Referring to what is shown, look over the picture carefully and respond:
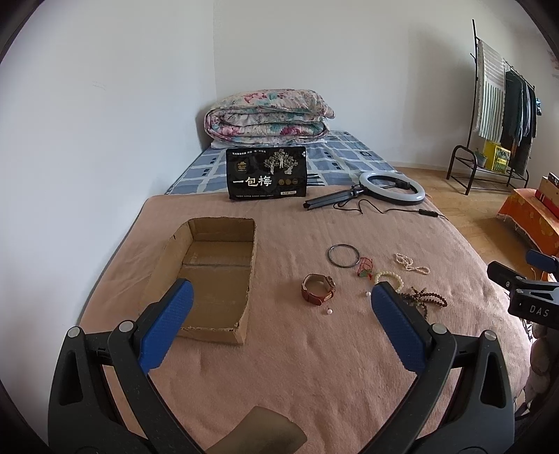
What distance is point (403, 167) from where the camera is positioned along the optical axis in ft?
5.935

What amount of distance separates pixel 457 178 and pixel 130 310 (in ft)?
8.195

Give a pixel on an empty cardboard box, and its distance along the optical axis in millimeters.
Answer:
(206,276), 394 millimeters

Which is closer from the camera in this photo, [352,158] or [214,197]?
[214,197]

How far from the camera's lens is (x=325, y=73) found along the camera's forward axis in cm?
135.3

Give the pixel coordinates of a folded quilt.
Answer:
(267, 117)

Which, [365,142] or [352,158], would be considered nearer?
[352,158]

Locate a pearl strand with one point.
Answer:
(409, 262)

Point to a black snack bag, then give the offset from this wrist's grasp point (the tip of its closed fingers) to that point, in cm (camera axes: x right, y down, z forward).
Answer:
(266, 173), offset (-3.9, -17.0, 48.7)

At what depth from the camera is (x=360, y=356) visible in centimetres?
26.0

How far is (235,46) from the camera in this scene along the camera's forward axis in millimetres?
1197

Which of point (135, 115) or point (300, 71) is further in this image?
point (300, 71)

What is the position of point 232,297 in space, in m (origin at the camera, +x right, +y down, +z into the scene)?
(-0.083, 0.135, 0.355)

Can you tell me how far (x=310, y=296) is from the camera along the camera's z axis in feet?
1.124

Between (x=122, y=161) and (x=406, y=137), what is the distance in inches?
81.93

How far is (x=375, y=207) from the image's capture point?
58.6 centimetres

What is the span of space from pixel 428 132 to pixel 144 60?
222.4 cm

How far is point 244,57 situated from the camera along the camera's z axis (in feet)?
4.135

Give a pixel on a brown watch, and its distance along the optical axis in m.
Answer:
(318, 289), 0.374 m

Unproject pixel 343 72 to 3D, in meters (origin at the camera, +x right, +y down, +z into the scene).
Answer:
(0.498, -1.152, 1.344)

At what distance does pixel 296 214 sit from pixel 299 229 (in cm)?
6.5

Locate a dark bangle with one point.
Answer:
(343,256)

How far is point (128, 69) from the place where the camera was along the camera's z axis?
41.1cm
